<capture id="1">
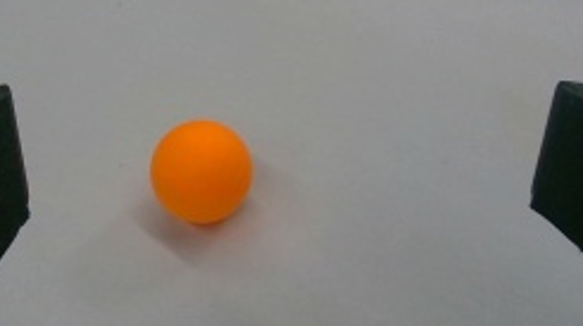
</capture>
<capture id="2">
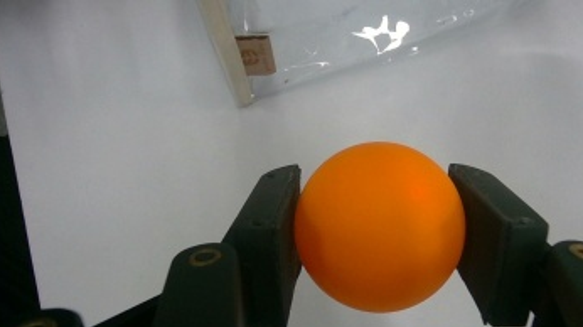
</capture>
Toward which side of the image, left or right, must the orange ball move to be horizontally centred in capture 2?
left
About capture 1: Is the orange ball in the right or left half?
left
